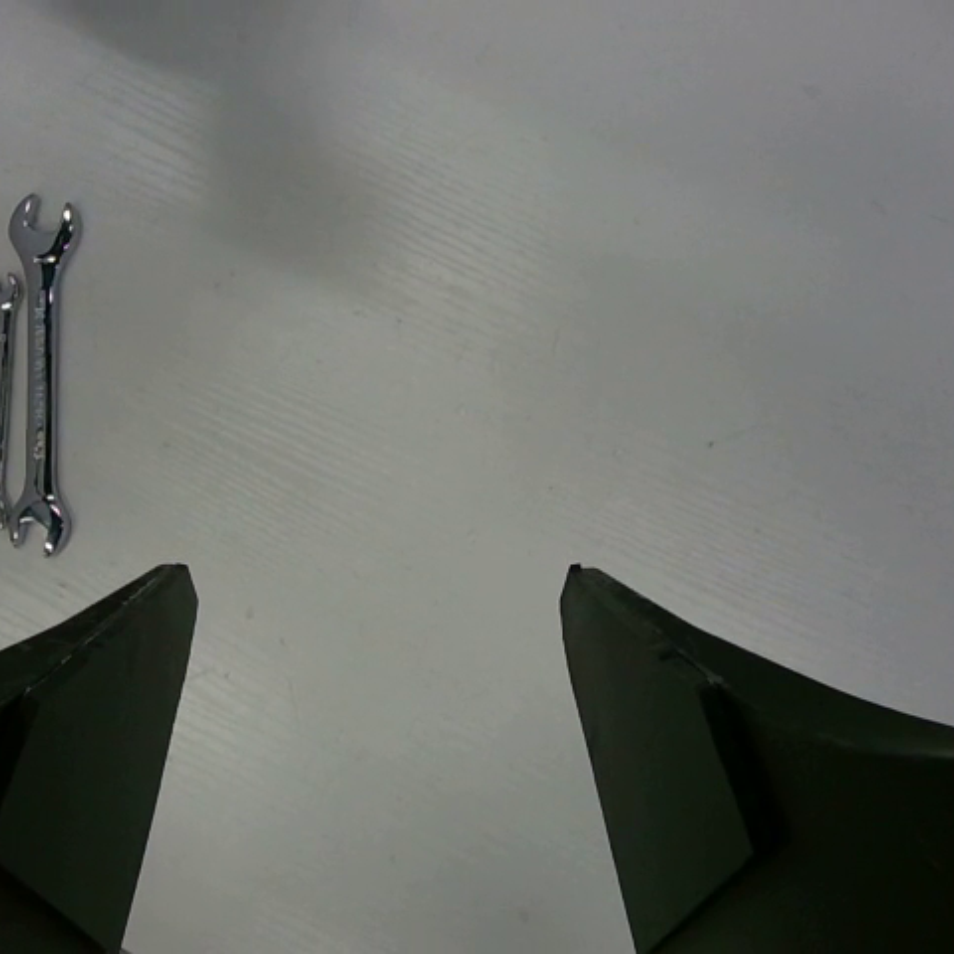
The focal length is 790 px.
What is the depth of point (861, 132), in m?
0.295
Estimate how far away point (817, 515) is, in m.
0.293
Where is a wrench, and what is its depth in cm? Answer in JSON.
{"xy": [42, 249], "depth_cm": 32.6}
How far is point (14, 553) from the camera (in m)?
0.325
